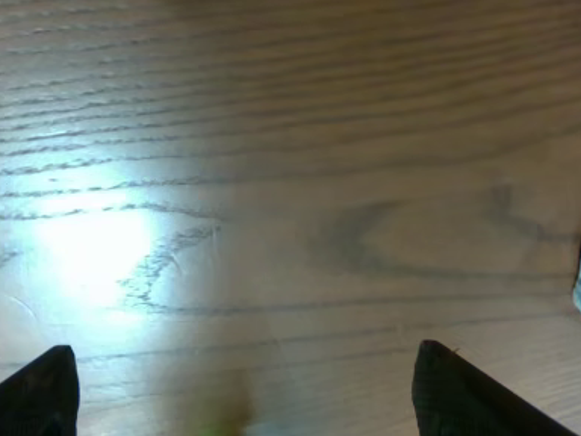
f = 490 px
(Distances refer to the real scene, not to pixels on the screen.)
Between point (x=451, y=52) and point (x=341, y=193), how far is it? 7.0 centimetres
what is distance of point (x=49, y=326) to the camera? 20.9 centimetres
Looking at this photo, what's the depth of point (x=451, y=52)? 19.4 centimetres
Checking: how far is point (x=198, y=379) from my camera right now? 24.5 centimetres
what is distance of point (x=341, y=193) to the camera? 21.3 centimetres
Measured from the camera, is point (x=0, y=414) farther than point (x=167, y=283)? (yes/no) No
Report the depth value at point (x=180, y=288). 21.7 centimetres
